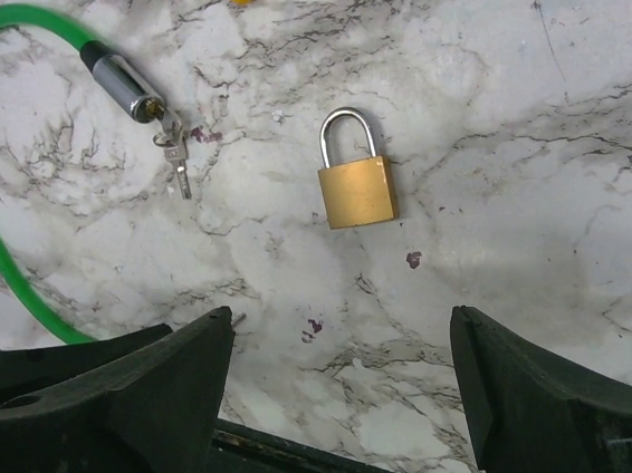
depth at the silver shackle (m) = 0.209
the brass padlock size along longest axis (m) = 0.057
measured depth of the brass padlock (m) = 0.210
